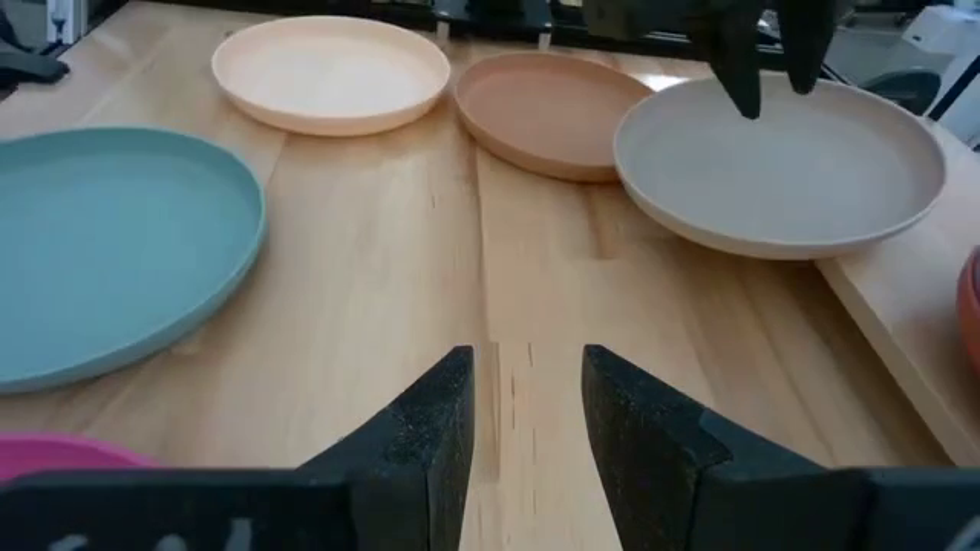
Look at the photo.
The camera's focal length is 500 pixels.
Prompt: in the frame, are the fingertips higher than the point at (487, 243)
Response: No

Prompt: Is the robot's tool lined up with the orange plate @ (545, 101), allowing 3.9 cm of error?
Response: No

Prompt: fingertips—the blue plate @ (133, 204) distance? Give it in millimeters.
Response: 279 mm

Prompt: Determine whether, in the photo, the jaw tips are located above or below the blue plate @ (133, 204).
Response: Below

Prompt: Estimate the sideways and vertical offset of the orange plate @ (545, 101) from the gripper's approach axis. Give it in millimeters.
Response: Right: 39 mm, up: 48 mm

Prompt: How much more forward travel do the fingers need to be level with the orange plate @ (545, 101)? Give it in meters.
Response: 0.366 m

